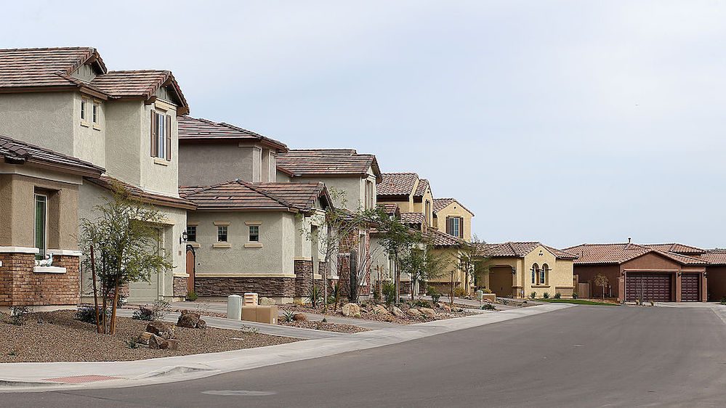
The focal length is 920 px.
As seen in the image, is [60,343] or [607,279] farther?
[607,279]

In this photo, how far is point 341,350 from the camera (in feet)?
70.7

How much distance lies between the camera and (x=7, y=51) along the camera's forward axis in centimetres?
3262

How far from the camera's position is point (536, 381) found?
15.6 m

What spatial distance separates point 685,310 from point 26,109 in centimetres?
3902

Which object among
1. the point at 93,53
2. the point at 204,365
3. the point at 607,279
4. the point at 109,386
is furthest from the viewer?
the point at 607,279

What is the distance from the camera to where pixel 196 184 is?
42969mm

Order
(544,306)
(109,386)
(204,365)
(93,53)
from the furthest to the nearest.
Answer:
(544,306)
(93,53)
(204,365)
(109,386)

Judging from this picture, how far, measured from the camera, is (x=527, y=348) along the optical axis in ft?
75.7

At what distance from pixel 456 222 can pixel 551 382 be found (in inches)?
2392

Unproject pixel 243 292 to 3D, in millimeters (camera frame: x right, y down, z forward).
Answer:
(-4958, 3681, 37938)

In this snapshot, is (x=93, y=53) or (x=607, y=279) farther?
(x=607, y=279)

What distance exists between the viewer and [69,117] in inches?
1191

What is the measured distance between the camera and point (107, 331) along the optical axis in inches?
813

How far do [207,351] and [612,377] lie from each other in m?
8.40

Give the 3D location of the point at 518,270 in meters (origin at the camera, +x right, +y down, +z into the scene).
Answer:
(12.49, 5.34, 73.69)

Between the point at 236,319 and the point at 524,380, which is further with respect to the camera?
the point at 236,319

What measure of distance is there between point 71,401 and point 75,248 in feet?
40.2

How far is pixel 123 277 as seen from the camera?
20.8 m

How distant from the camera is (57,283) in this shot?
22.9m

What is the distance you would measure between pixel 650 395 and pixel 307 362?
7282mm

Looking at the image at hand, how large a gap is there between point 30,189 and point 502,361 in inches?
463

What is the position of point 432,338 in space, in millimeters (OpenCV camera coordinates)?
(1978, 3862, 26281)
